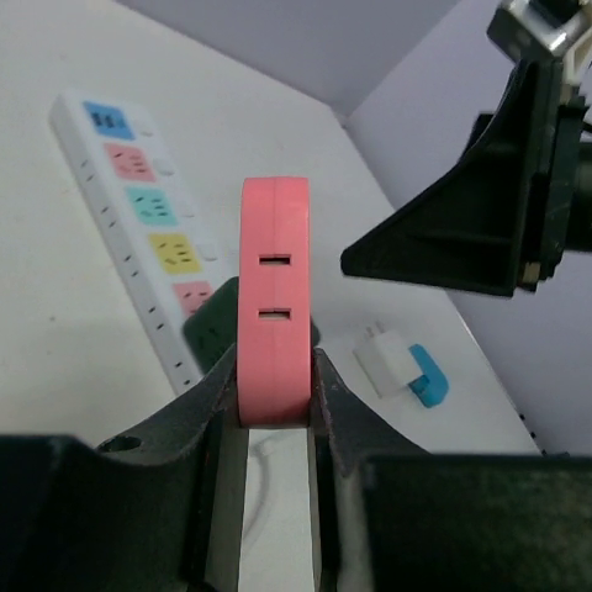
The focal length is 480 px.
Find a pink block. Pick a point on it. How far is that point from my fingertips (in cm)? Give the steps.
Where the fingertips would meet: at (282, 356), depth ~ 14.9 cm
Pink block: at (274, 301), depth ~ 11.0 cm
Forward = object depth - fingertip depth = 11.0 - 14.9 = -3.9 cm
Right of the fingertips ~ 0.0 cm
Down from the fingertips ~ -1.7 cm
Total distance = sqrt(forward**2 + right**2 + down**2) = sqrt((-3.9)**2 + 0.0**2 + (-1.7)**2) = 4.3 cm
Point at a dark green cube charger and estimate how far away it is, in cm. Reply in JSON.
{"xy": [211, 327], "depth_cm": 29.0}
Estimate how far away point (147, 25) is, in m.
0.575
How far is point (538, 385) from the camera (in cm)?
75.1
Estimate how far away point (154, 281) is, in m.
0.318
